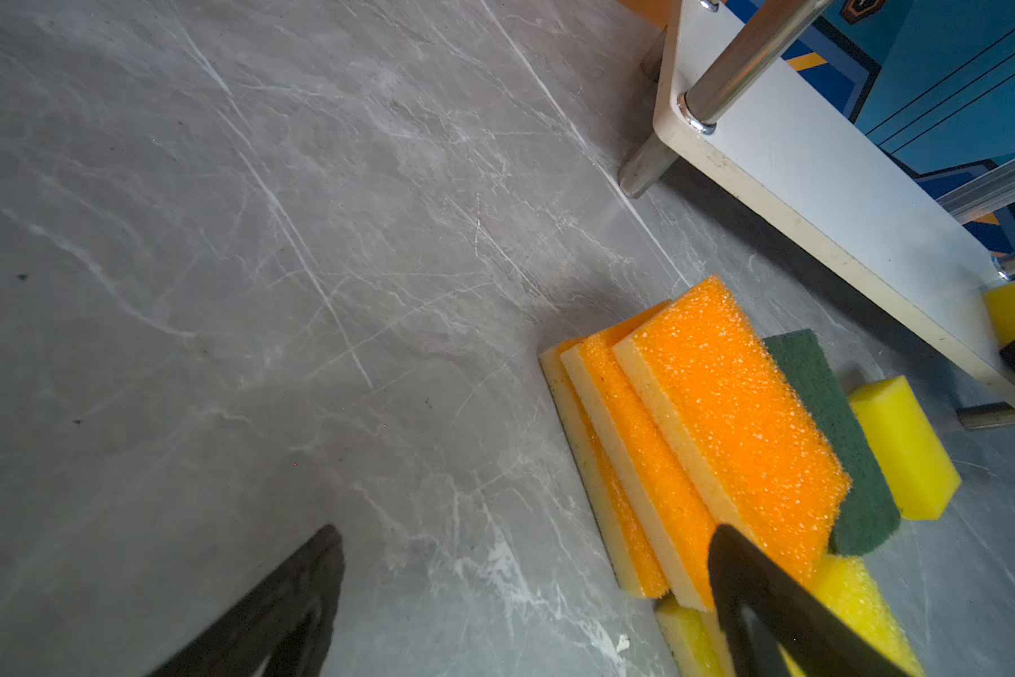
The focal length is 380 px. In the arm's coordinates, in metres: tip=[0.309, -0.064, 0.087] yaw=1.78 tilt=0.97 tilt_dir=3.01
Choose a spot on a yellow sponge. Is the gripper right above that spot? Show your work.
Yellow sponge: pixel (911, 457)
Spot straight below the gripper: (443, 538)
Gap right in the picture ≈ 0.336 m
Gap up in the picture ≈ 0.041 m
Picture right, in the arm's axes = (cos(yaw), sin(yaw)) = (cos(1.78), sin(1.78)) = (-0.208, 0.978)
Picture up, in the arm's axes = (-sin(yaw), cos(yaw)) = (-0.978, -0.208)
Move = gap right · picture right + gap up · picture up = 0.336 · (-0.208, 0.978) + 0.041 · (-0.978, -0.208) = (-0.110, 0.320) m
New position = tip + move = (0.309, -0.064) + (-0.110, 0.320) = (0.199, 0.256) m
Length of the move = √((-0.110)² + 0.320²) = 0.338 m
Lined up (within 0.02 m)? 0.338 ≥ 0.02, so no
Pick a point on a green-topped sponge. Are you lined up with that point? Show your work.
Green-topped sponge: pixel (870, 515)
Spot straight below the gripper: (443, 538)
Gap right in the picture ≈ 0.215 m
Gap up in the picture ≈ 0.006 m
Picture right, in the arm's axes = (cos(yaw), sin(yaw)) = (cos(1.78), sin(1.78)) = (-0.208, 0.978)
Picture up, in the arm's axes = (-sin(yaw), cos(yaw)) = (-0.978, -0.208)
Move = gap right · picture right + gap up · picture up = 0.215 · (-0.208, 0.978) + 0.006 · (-0.978, -0.208) = (-0.051, 0.209) m
New position = tip + move = (0.309, -0.064) + (-0.051, 0.209) = (0.258, 0.145) m
Length of the move = √((-0.051)² + 0.209²) = 0.215 m
Lined up (within 0.02 m)? 0.215 ≥ 0.02, so no
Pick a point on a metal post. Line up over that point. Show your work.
Metal post: pixel (742, 60)
Spot straight below the gripper: (443, 538)
Gap right in the picture ≈ 0.117 m
Gap up in the picture ≈ 0.216 m
Picture right, in the arm's axes = (cos(yaw), sin(yaw)) = (cos(1.78), sin(1.78)) = (-0.208, 0.978)
Picture up, in the arm's axes = (-sin(yaw), cos(yaw)) = (-0.978, -0.208)
Move = gap right · picture right + gap up · picture up = 0.117 · (-0.208, 0.978) + 0.216 · (-0.978, -0.208) = (-0.236, 0.069) m
New position = tip + move = (0.309, -0.064) + (-0.236, 0.069) = (0.073, 0.005) m
Length of the move = √((-0.236)² + 0.069²) = 0.246 m
Lined up before the move (within 0.02 m)? 0.246 ≥ 0.02, so no
